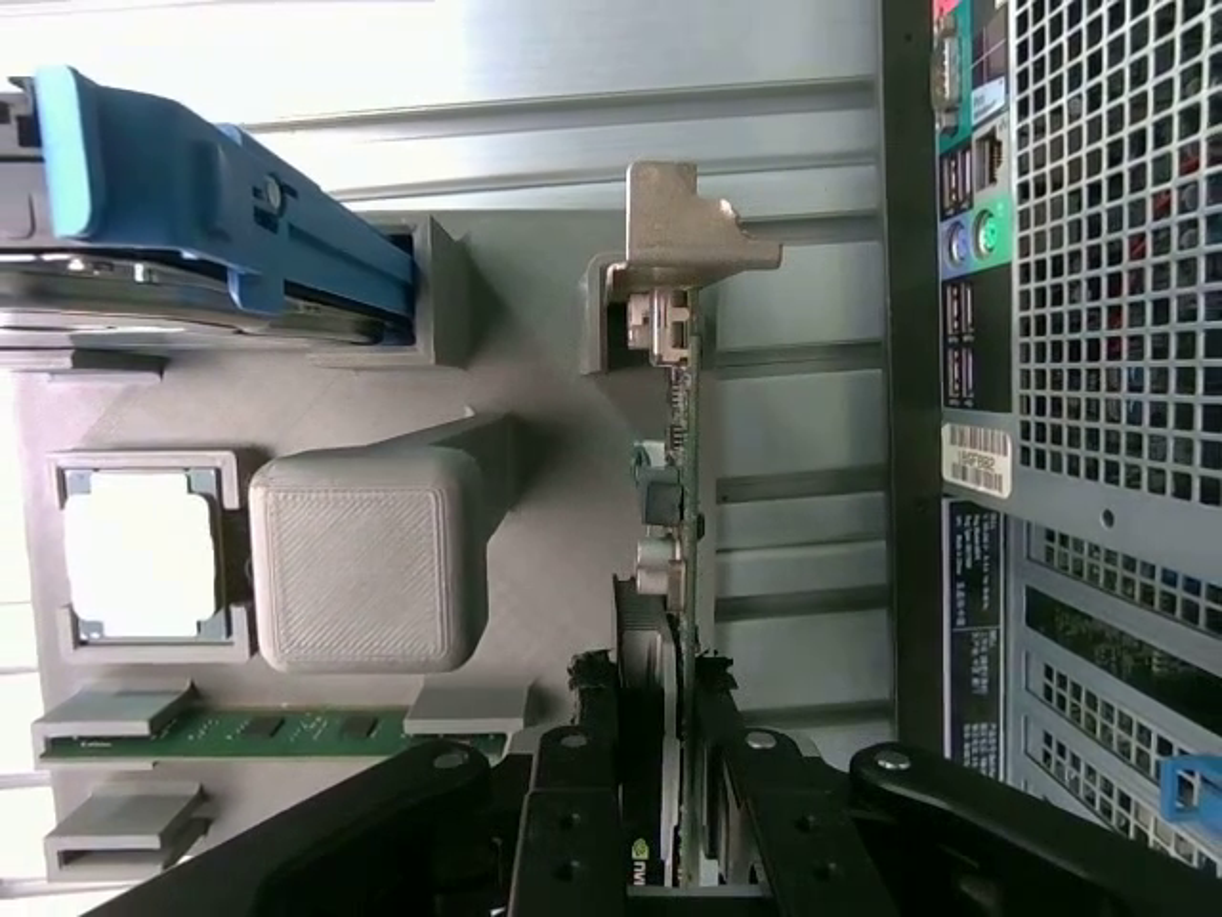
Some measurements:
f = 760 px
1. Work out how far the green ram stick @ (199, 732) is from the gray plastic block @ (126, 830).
3.8cm
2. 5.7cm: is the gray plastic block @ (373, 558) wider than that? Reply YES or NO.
NO.
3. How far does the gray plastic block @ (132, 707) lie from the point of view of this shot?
Looks like 23.2cm.
